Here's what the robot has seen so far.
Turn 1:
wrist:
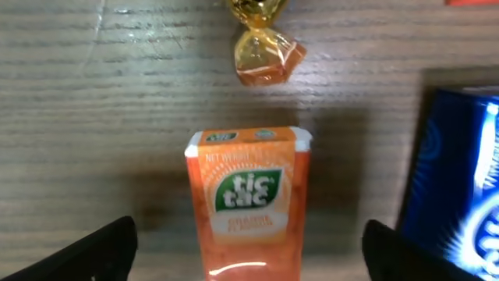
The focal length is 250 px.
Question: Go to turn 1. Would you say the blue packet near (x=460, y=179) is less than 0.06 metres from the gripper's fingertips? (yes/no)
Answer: no

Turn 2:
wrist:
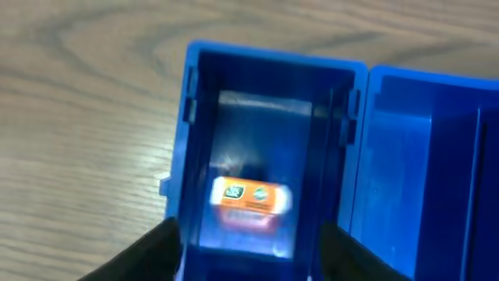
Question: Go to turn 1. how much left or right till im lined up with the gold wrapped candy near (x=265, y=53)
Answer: right: 0.006 metres

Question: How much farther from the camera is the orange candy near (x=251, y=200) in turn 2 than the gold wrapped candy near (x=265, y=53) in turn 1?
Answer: 0.104 metres

